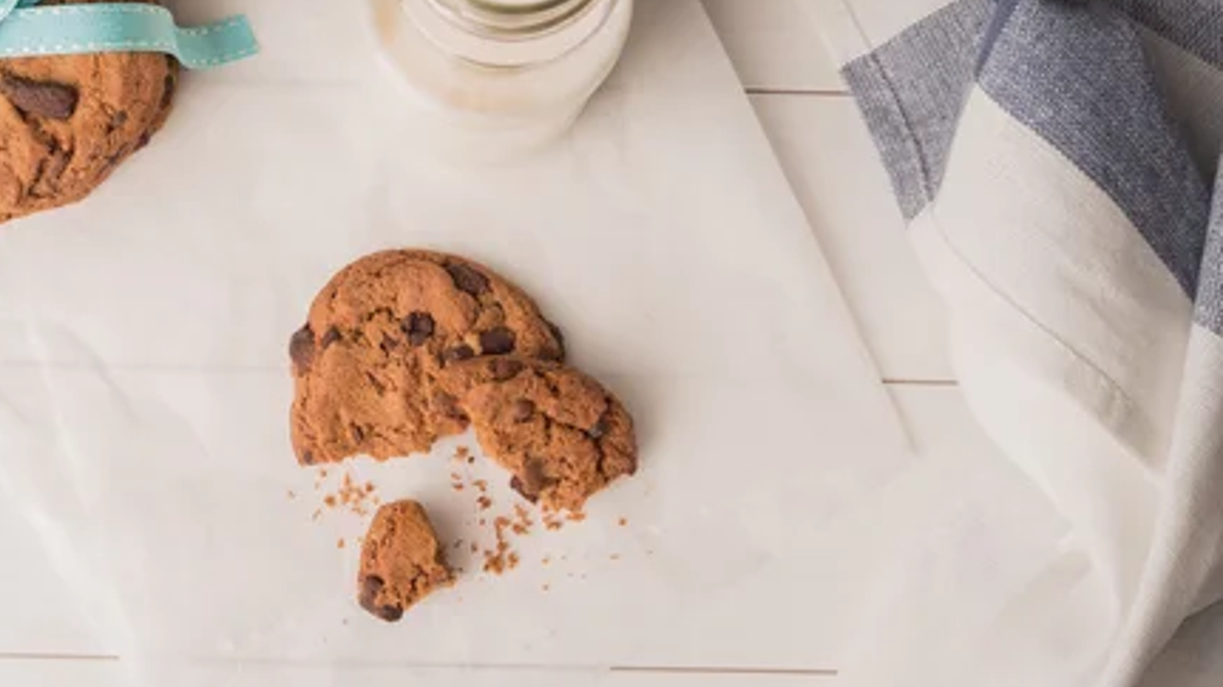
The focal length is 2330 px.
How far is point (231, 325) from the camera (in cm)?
60.5
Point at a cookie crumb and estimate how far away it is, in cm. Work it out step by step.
Position in the image: (401, 560)
Opposite edges: (390, 620), (412, 501)
Apparent size = sqrt((412 - 390)^2 + (620 - 501)^2) = 121 px
Real size: about 3.1 cm
Depth = focal length * real size / apparent size = 2330 * 3.1 / 121 = 59.7 cm
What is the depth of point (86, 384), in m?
0.603
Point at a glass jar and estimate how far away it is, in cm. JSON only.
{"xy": [492, 38], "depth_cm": 54.7}
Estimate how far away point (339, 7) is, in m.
0.618
